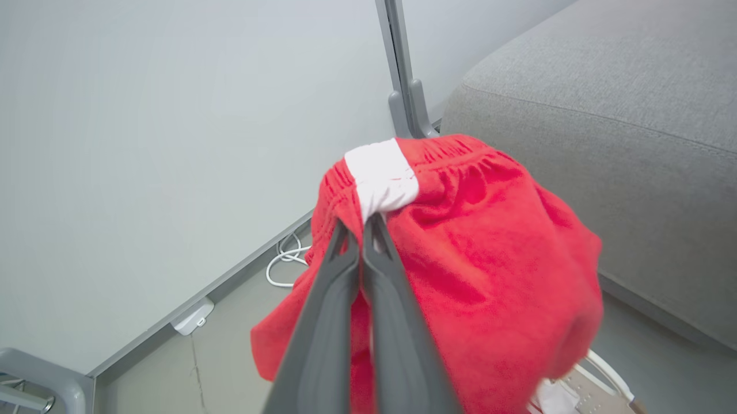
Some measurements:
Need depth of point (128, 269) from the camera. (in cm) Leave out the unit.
52.3
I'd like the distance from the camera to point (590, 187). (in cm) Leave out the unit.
33.9
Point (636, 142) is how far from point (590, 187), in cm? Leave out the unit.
7.0
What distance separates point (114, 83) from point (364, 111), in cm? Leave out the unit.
48.0
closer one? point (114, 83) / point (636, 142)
point (636, 142)
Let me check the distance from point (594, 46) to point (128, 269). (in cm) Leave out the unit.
86.7
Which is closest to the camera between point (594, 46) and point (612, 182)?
point (612, 182)
